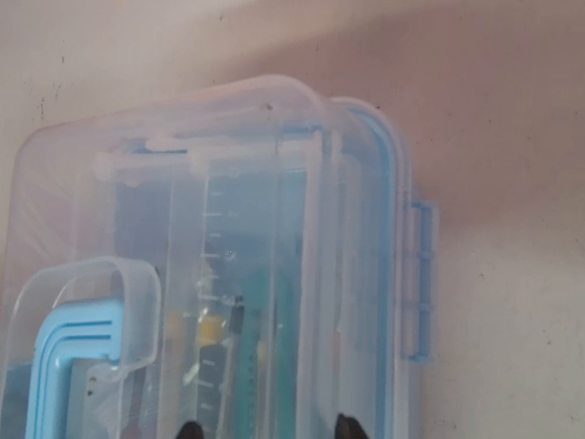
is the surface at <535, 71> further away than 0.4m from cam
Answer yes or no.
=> no
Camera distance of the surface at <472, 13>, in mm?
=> 204mm, roughly.
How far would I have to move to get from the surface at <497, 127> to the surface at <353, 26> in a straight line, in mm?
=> I'd say 96mm.
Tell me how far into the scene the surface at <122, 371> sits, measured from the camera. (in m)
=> Maybe 0.119m.
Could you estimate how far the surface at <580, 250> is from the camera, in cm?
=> It's 17.6cm away.
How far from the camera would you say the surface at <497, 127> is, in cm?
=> The surface at <497, 127> sits about 19.4cm away.
